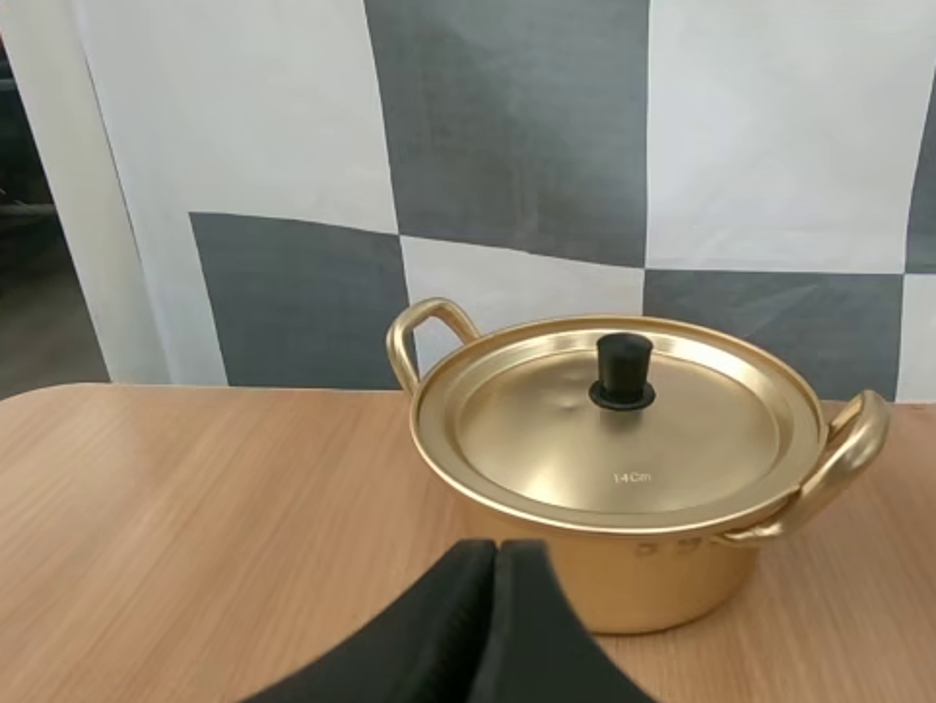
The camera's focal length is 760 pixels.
> In physical terms, which is narrower: the black knob or the pot near column 653, row 447?
The black knob
> From the camera's view, to reach the golden metal lid, which way must the pot near column 653, row 447 travel horizontally?
Left
> Camera directions only: what left/right, up/down and forward/back move takes the black knob near column 622, row 389 to the golden metal lid near column 511, row 428?
Left: 4.6 cm, down: 1.6 cm, back: 0.7 cm
